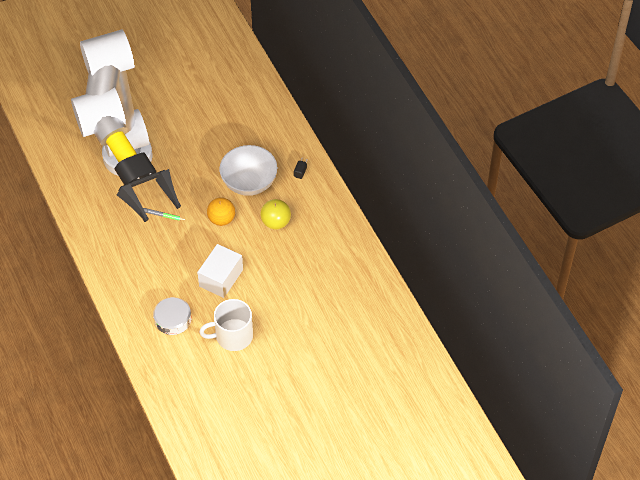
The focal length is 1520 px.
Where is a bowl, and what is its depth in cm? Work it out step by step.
Position in the image: (248, 170)
Opposite edges: (220, 170), (276, 170)
Apparent span = 276 - 220 = 56 px
Actual span ≈ 13.6 cm
Depth = focal length * actual span / apparent span = 1520 * 13.6 / 56 = 369.1 cm
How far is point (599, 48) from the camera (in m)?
5.105
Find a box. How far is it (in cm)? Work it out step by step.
Position in the image: (220, 270)
Opposite edges: (207, 289), (233, 251)
Apparent span = sqrt((233 - 207)^2 + (289 - 251)^2) = 46 px
Actual span ≈ 10.6 cm
Depth = focal length * actual span / apparent span = 1520 * 10.6 / 46 = 350.3 cm
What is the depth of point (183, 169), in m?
3.716
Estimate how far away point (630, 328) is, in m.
4.494
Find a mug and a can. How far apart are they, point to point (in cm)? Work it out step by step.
Mug: at (231, 325), depth ≈ 346.2 cm
Can: at (172, 316), depth ≈ 344.0 cm
Gap in the image plane ≈ 13.4 cm
Depth gap = 346.2 - 344.0 = 2.2 cm
Straight-line distance = sqrt(gap in the image plane^2 + depth gap^2) = sqrt(13.4^2 + 2.2^2) = 13.6 cm
